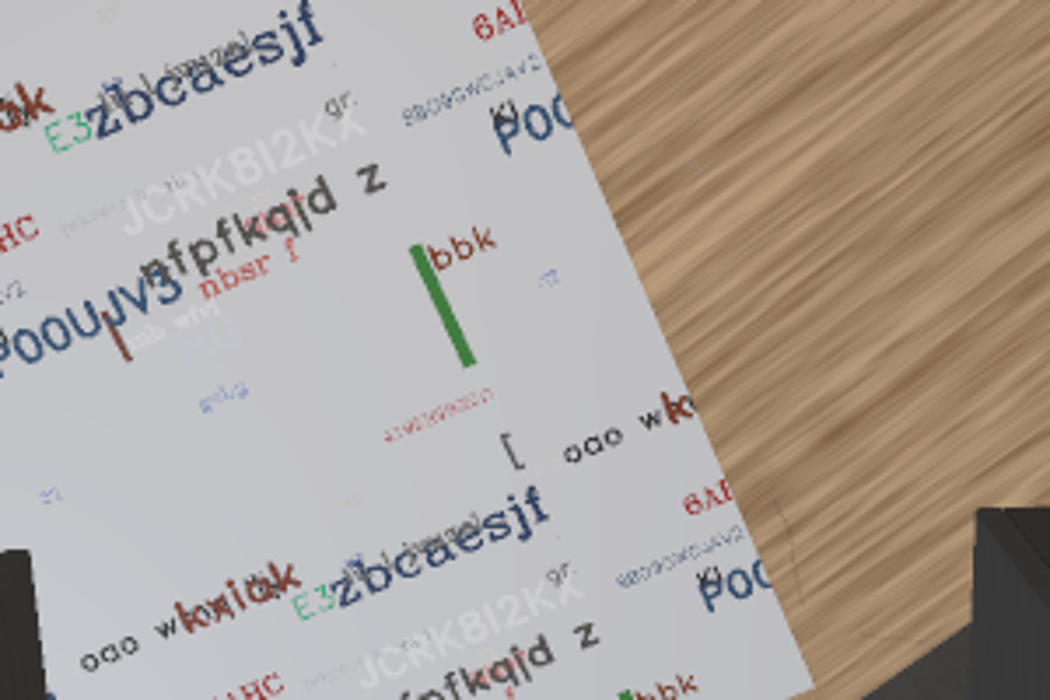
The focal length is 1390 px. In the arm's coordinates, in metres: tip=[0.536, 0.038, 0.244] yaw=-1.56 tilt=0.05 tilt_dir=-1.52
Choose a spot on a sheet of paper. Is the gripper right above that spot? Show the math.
Sheet of paper: pixel (260, 330)
Spot straight below the gripper: (441, 90)
Error right in the picture: about -0.052 m
Error up in the picture: about -0.064 m
Picture right, in the arm's axes = (cos(yaw), sin(yaw)) = (cos(-1.56), sin(-1.56)) = (0.011, -1.000)
Picture up, in the arm's axes = (-sin(yaw), cos(yaw)) = (1.000, 0.011)
Move = error right * picture right + error up * picture up = -0.052 * (0.011, -1.000) + (-0.064) * (1.000, 0.011) = (-0.065, 0.051) m
Target = tip + move = (0.536, 0.038) + (-0.065, 0.051) = (0.471, 0.089) m
Length of the move = sqrt((-0.065)^2 + 0.051^2) = 0.083 m
Lined up (within 0.02 m)? 0.083 >= 0.02, so no
